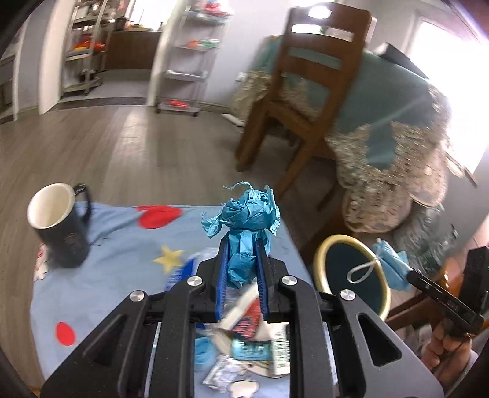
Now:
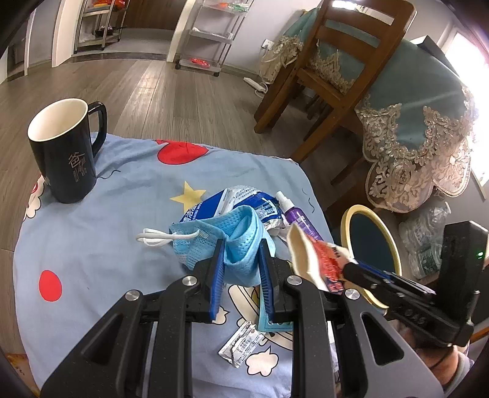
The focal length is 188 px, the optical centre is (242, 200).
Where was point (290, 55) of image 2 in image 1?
[260, 90]
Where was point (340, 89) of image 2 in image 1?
[309, 118]
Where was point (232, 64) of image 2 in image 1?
[209, 101]
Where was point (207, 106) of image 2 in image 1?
[188, 151]
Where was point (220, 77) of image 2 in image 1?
[199, 117]
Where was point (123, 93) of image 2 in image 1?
[108, 144]
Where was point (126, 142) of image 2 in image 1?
[111, 212]
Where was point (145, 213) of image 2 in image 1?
[134, 274]
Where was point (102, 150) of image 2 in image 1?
[92, 220]
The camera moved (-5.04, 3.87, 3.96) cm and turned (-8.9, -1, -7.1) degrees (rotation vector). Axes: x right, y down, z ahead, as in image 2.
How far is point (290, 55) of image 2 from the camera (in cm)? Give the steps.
In image 1: (260, 90)
Lens distortion: too large to triangulate
Depth ≈ 64.1 cm
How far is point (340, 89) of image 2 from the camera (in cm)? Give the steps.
In image 1: (309, 118)
Lens distortion: too large to triangulate
Depth ≈ 50.6 cm
